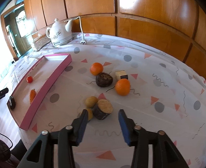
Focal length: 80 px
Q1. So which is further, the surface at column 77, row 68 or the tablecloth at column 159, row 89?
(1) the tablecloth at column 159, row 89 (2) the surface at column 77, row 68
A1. 2

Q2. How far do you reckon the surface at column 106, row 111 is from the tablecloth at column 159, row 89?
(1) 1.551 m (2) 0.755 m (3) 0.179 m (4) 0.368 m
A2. 3

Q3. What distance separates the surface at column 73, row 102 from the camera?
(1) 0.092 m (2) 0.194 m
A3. 2

